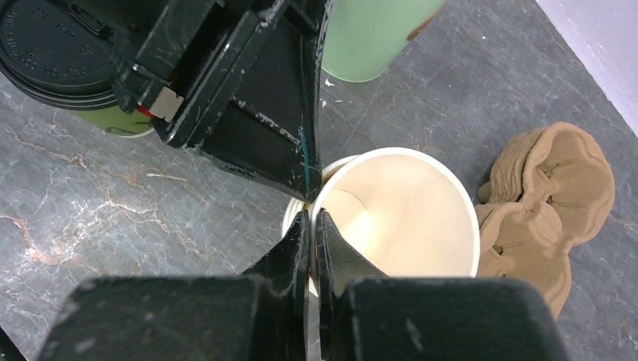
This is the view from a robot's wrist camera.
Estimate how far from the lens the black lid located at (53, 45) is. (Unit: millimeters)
183 millimeters.
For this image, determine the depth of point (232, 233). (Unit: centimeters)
30.1 centimeters.
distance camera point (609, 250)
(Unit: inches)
16.3 inches.
